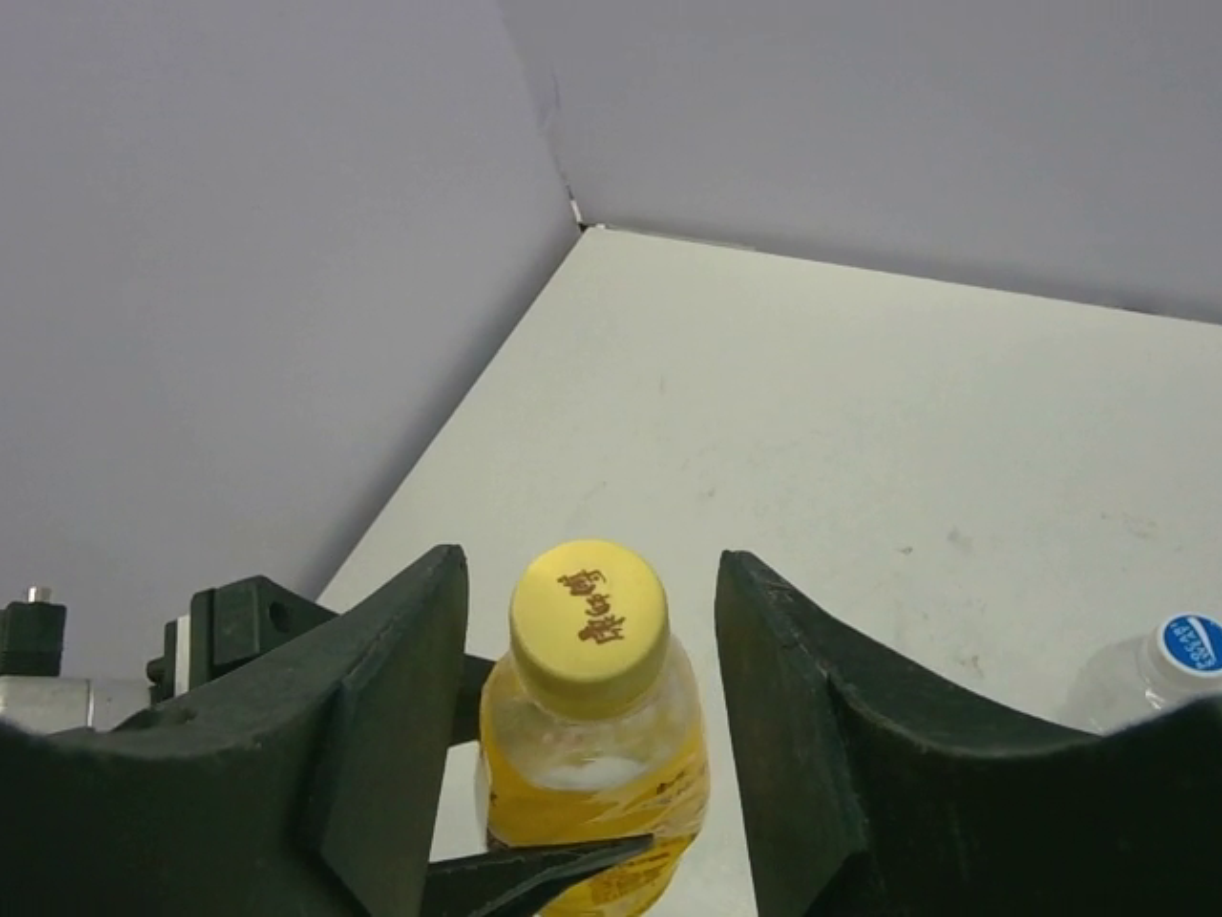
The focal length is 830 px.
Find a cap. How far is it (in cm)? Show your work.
Position in the image: (590, 639)
Opposite edges: (589, 541), (589, 719)
Apparent size = 719 - 541 = 178 px
Physical size ~ 3.3 cm
Distance from the camera = focal length * physical size / apparent size = 830 * 3.3 / 178 = 15.4 cm
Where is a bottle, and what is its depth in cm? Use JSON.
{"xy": [1165, 667], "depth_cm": 33.4}
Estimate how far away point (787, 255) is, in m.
0.837
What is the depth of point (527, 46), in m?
0.791
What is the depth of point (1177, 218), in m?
0.617
